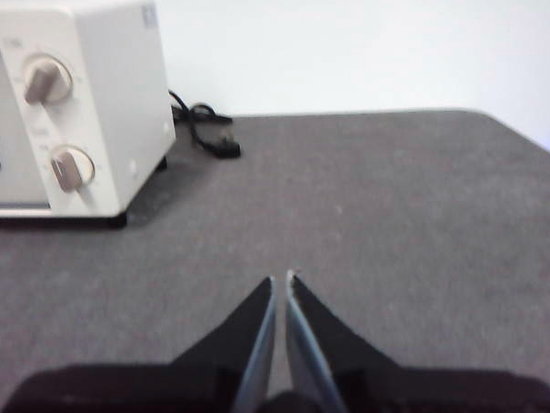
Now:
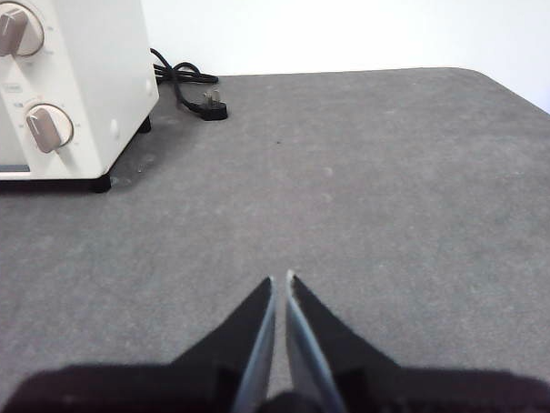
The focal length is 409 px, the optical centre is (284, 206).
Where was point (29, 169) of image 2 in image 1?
[50, 207]
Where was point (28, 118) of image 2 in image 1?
[53, 160]
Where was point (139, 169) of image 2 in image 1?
[154, 206]
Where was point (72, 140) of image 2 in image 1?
[92, 180]
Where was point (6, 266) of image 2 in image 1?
[24, 302]
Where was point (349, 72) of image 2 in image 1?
[358, 113]
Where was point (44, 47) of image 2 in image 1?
[71, 96]
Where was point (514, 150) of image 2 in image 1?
[522, 191]
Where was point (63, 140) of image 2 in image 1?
[84, 180]
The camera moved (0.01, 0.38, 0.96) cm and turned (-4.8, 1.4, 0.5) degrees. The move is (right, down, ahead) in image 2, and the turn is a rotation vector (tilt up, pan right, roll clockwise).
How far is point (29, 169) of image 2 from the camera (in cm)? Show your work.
In image 1: (50, 207)
Lens distortion: small
Corrected for the turn = (50, 207) rotated by (4.8, -1.4, -0.5) degrees = (36, 175)
Shift in x = 36 - 29 = 7 px, too small to triangulate
Depth by eye ~ 36.9 cm
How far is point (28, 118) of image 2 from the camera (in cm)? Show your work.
In image 1: (53, 160)
Lens distortion: small
Corrected for the turn = (53, 160) rotated by (4.8, -1.4, -0.5) degrees = (36, 126)
Shift in x = 36 - 28 = 8 px, too small to triangulate
Depth by eye ~ 31.9 cm
